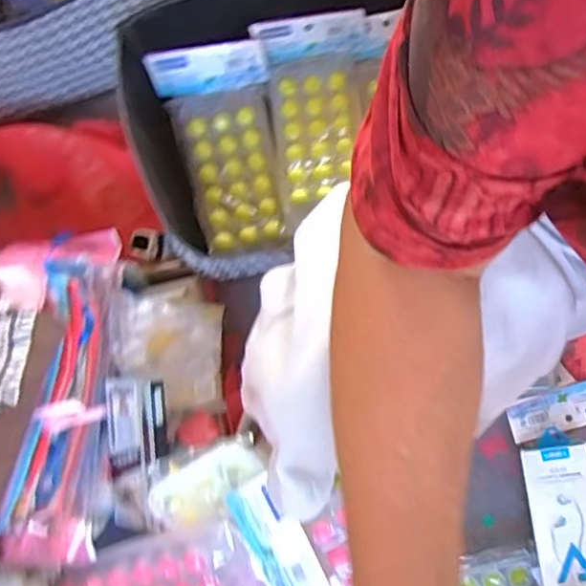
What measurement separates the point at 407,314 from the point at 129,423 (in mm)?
471

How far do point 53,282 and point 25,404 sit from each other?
0.455ft

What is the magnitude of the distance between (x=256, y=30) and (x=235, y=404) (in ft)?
1.592

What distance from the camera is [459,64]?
0.157m

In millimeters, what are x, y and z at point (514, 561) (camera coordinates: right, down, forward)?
(274, 333, 624)

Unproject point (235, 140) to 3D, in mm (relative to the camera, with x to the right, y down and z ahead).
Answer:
(-70, -206, 782)

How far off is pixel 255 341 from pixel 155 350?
0.360 m

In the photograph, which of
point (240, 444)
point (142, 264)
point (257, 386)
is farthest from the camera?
point (142, 264)

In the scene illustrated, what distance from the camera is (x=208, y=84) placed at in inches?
31.30

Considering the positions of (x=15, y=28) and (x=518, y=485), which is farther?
(x=15, y=28)

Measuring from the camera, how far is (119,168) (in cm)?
84.5

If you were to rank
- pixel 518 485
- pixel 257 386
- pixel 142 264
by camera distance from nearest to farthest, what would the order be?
1. pixel 257 386
2. pixel 518 485
3. pixel 142 264

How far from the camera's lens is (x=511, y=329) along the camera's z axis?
12.22 inches

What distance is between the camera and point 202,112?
2.600ft

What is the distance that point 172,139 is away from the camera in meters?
0.772

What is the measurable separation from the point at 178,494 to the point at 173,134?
45.8 cm

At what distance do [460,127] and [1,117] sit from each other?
875 mm

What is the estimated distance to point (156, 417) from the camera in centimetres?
60.5

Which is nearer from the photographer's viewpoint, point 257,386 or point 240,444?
point 257,386

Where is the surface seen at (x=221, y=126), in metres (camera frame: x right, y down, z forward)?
(-0.088, -0.222, 0.779)

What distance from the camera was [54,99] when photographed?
894 millimetres

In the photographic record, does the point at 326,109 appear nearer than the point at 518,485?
No

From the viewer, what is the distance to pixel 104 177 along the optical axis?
850 millimetres
